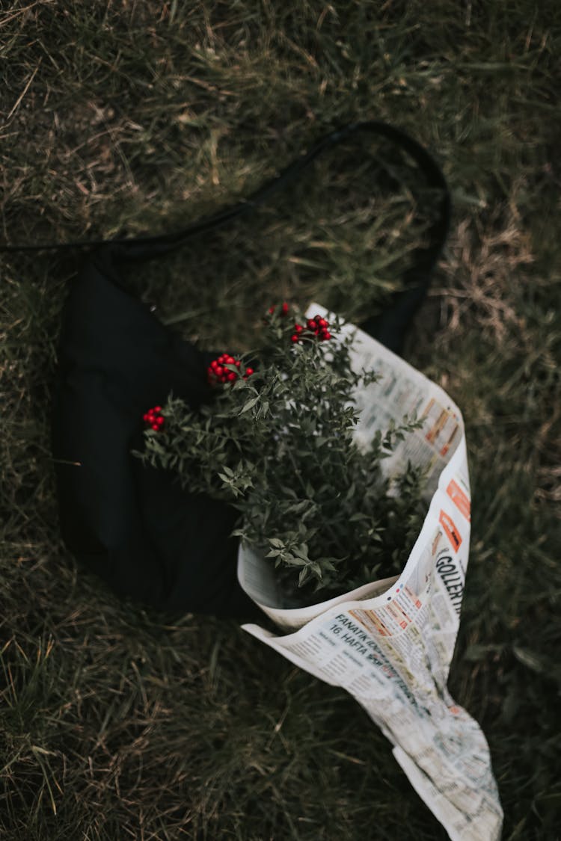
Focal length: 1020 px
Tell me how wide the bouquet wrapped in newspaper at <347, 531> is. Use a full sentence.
The width of the bouquet wrapped in newspaper at <347, 531> is 20.5 cm.
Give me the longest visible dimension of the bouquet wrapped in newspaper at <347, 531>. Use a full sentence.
From one end to the other, the bouquet wrapped in newspaper at <347, 531> is roughly 46.8 cm.
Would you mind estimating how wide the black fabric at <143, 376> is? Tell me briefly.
The black fabric at <143, 376> measures 31.2 cm across.
